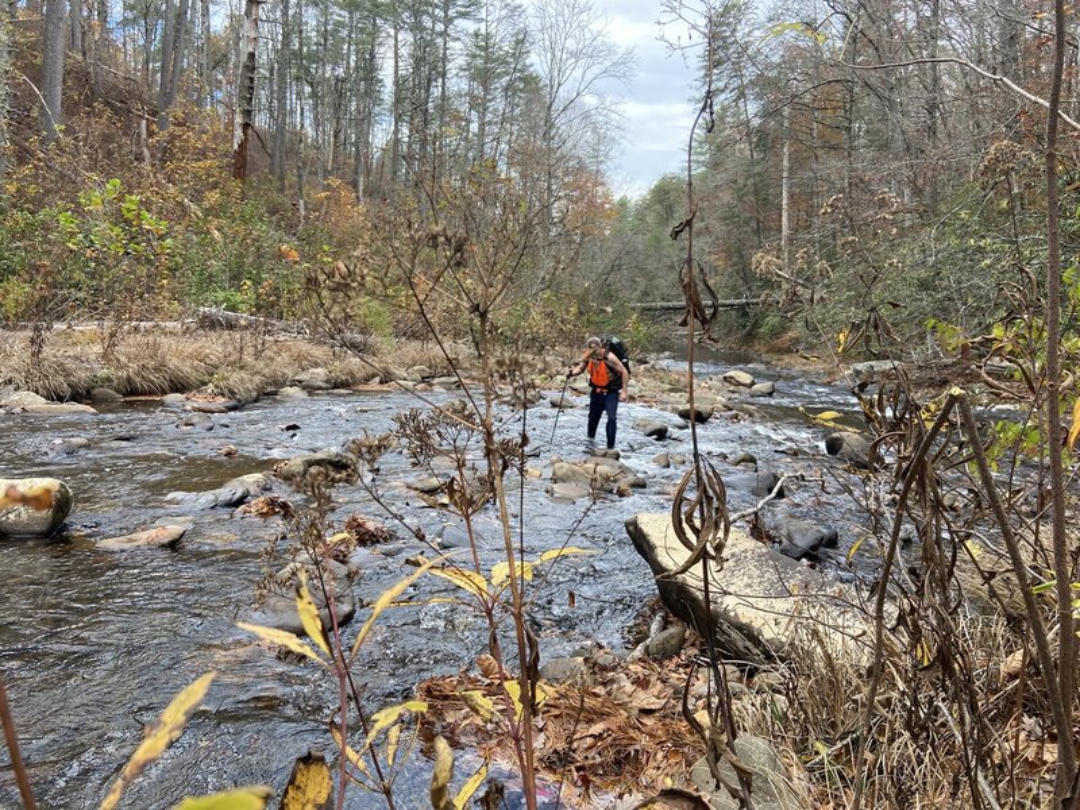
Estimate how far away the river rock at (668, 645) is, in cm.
381.2
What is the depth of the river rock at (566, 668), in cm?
349.2
